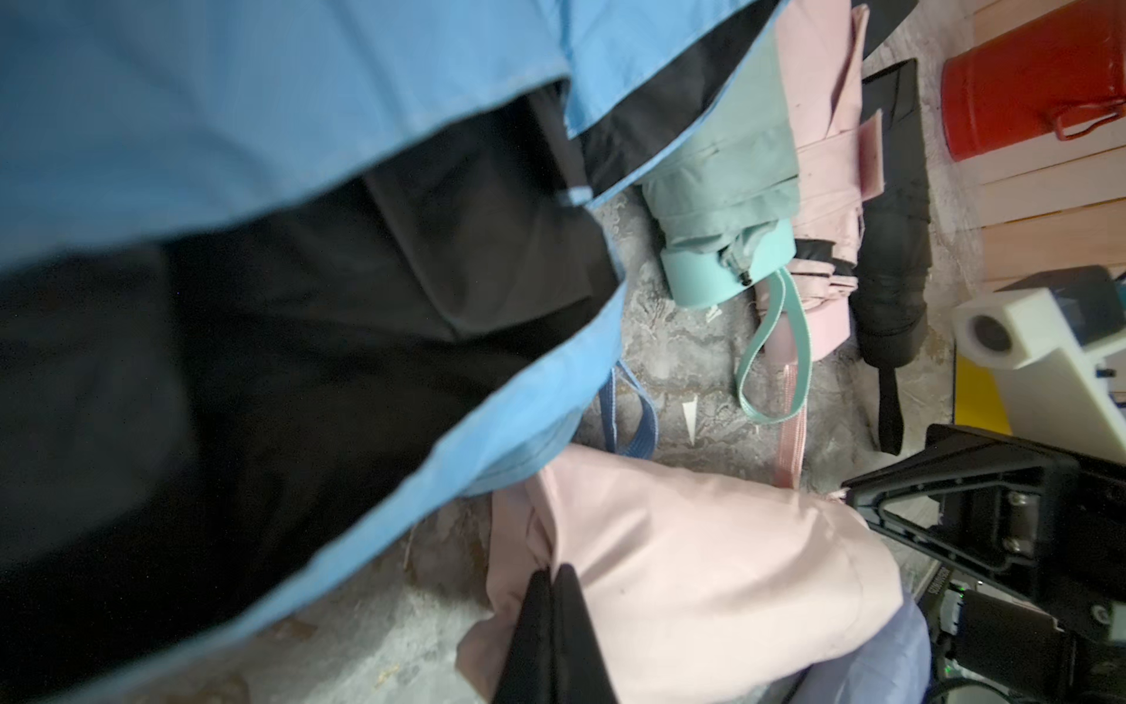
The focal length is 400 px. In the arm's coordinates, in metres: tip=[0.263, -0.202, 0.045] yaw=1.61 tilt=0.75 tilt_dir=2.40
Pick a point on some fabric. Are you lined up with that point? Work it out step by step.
Fabric: at (893, 265)
Going straight down, the gripper lands at: (496, 538)
Offset right in the picture ≈ 0.233 m
Offset up in the picture ≈ 0.104 m
Picture right, in the arm's axes = (cos(yaw), sin(yaw)) = (cos(1.61), sin(1.61)) = (-0.039, 0.999)
Picture up, in the arm's axes = (-sin(yaw), cos(yaw)) = (-0.999, -0.039)
Move = offset right × picture right + offset up × picture up = 0.233 × (-0.039, 0.999) + 0.104 × (-0.999, -0.039) = (-0.113, 0.229) m
Target = tip + move = (0.263, -0.202) + (-0.113, 0.229) = (0.150, 0.027) m
Length of the move = √((-0.113)² + 0.229²) = 0.255 m
Lined up (within 0.02 m)? 0.255 ≥ 0.02, so no
